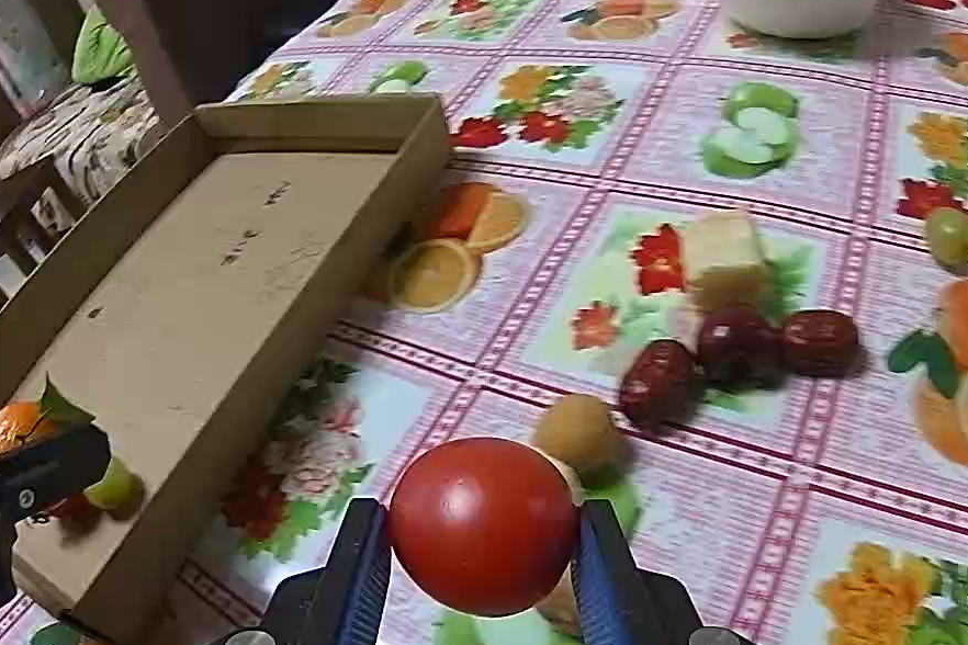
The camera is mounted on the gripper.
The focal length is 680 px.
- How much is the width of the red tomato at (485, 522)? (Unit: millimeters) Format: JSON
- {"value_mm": 33}
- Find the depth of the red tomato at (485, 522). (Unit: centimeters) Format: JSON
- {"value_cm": 10.9}
